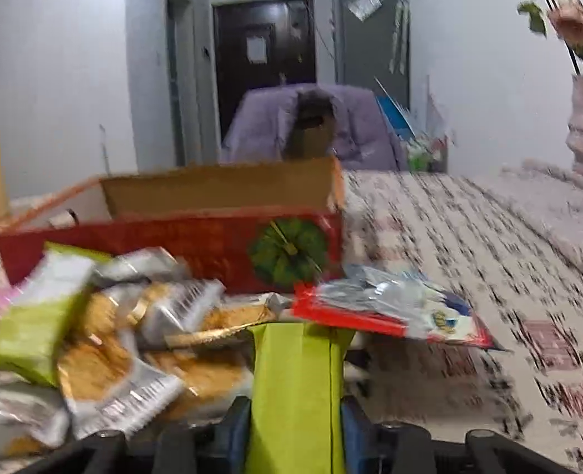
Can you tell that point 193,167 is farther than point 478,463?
Yes

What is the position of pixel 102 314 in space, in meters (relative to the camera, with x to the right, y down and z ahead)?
(-0.121, 0.046, 0.242)

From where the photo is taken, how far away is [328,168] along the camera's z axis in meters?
0.50

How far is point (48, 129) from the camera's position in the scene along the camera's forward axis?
2736mm

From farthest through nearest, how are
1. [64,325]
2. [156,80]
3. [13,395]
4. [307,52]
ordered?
[307,52]
[156,80]
[64,325]
[13,395]

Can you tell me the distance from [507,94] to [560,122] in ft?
1.26

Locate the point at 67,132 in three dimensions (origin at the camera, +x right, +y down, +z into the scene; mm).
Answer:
(-1679, -855, 2752)

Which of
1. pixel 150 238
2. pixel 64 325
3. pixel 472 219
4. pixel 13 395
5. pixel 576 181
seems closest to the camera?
pixel 13 395

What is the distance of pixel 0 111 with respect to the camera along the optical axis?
2.68m

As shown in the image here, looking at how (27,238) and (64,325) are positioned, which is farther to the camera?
(27,238)

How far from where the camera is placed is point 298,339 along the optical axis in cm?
15.7

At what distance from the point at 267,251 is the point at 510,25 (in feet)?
4.39

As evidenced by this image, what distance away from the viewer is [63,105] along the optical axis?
8.788 feet

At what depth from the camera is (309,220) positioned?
0.971 ft

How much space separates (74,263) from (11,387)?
0.389 feet

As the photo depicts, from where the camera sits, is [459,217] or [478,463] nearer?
[478,463]

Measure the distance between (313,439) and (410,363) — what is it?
140mm

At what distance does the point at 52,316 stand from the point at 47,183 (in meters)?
3.25

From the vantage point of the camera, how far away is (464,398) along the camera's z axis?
0.20m

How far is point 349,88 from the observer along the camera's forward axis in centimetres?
129.0

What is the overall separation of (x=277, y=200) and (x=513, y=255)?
0.952 ft

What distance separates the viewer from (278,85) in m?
4.66

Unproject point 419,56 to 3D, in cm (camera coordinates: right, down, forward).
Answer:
(84.4, -125.5, 253.7)
